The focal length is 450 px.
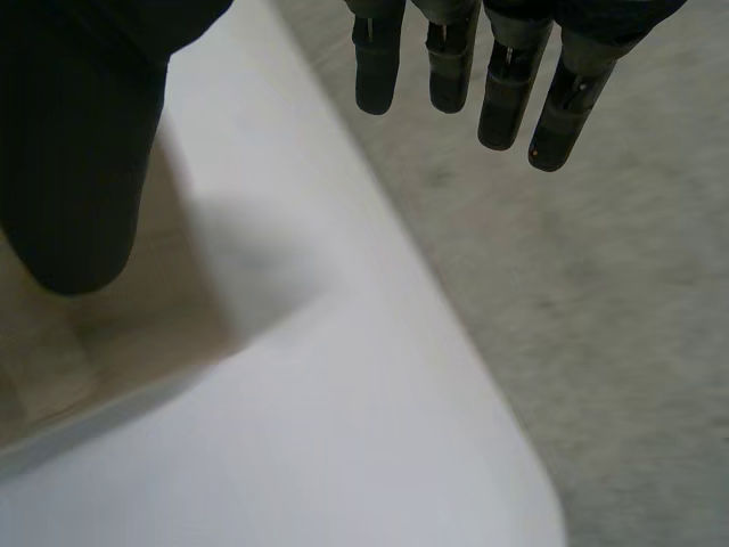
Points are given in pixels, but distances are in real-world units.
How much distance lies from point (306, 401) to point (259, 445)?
55mm

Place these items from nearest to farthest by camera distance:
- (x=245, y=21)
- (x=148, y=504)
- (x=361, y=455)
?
(x=148, y=504)
(x=361, y=455)
(x=245, y=21)

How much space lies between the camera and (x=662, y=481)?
546 mm

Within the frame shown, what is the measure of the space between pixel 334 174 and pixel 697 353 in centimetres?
46.1

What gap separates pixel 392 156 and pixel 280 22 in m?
0.226

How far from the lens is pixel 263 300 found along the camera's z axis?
378 millimetres

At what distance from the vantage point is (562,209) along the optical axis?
52.1cm

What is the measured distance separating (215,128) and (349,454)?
12.20 inches

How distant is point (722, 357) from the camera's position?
49.7 centimetres

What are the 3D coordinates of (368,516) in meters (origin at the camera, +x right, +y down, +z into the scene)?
(0.006, 0.199, 0.360)

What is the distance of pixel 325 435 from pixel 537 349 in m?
0.324

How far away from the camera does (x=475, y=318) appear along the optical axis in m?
0.582

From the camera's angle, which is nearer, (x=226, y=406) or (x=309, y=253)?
(x=226, y=406)

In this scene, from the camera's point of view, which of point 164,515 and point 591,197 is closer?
point 164,515

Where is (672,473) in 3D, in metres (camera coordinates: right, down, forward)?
(0.380, 0.248, 0.540)

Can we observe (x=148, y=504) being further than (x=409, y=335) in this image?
No

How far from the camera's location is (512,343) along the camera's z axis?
57.3 cm

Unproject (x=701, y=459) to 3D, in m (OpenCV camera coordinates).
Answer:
(0.403, 0.225, 0.526)

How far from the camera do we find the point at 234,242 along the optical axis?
1.242 feet

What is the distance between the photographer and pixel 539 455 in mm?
591

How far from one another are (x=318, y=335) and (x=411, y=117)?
0.309 m

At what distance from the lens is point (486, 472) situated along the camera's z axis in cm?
48.1

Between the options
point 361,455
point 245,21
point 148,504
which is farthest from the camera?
point 245,21
